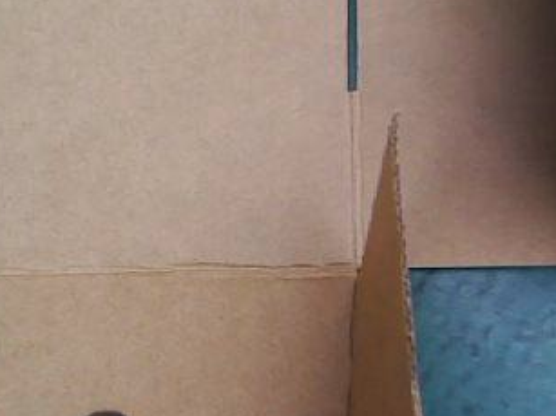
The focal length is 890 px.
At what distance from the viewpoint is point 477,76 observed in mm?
299

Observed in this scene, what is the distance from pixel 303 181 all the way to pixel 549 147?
0.082m

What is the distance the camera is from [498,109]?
0.295 m

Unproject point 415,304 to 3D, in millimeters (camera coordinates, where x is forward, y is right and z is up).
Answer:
(288, 45, -32)

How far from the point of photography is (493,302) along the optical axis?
0.284 meters

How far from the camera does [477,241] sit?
0.937 ft

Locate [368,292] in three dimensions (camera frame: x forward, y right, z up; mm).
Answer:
(249, 25, -24)

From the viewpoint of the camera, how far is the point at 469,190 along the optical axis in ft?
0.952

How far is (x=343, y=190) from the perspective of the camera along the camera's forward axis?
29.8cm

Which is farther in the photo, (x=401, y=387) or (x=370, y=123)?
(x=370, y=123)

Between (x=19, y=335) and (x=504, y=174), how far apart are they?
168 mm

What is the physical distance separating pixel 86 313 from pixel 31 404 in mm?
33

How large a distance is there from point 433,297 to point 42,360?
12.8cm

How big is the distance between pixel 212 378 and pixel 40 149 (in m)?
0.103

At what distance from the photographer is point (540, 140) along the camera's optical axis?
290 millimetres

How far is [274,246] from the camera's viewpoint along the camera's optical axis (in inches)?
11.75

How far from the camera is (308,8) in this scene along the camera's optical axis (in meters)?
0.315

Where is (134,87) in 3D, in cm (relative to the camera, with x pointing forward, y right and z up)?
(32.0, -5.0, 4.2)

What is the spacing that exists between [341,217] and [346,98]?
0.137 ft

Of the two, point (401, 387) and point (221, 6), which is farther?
point (221, 6)

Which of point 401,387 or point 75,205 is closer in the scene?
point 401,387
